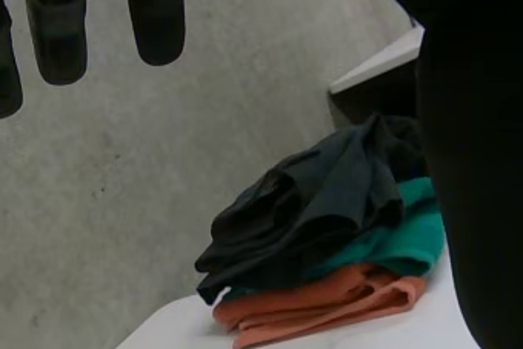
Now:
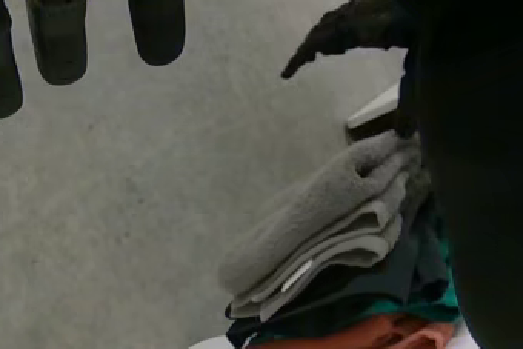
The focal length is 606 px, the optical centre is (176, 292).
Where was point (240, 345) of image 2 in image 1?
[213, 300]
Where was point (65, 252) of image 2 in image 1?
[38, 205]
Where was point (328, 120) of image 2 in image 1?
[311, 85]
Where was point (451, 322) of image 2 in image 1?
[422, 276]
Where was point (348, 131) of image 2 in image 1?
[331, 96]
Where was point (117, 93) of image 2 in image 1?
[95, 44]
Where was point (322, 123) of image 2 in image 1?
[305, 88]
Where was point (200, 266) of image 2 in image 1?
[177, 225]
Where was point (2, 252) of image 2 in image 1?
out of view
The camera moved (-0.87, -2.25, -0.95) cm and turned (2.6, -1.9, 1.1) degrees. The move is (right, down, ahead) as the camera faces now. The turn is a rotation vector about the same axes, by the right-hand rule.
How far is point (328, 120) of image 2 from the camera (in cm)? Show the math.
Same point in image 1: (311, 85)
Lens distortion: small
With the camera's turn undone = (311, 85) rotated by (-2.6, 1.9, -1.1) degrees = (326, 111)
Disparity in y = 111 - 120 = -9 px, too small to triangulate
Depth by eye ~ 163.6 cm
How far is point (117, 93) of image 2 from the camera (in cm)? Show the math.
Same point in image 1: (95, 44)
Lens distortion: small
With the camera's turn undone = (95, 44) rotated by (-2.6, 1.9, -1.1) degrees = (112, 78)
Disparity in y = 78 - 93 = -15 px
Pixels from centre = 78 - 292 = -214 px
Depth = (focal length * move down - pixels from centre * move ahead) / disparity = (606 * (-2.25) - (-214) * (-0.95)) / (-15) = (-1363.5 - 203.3) / (-15) = -1566.8 / (-15) = 104.5 cm
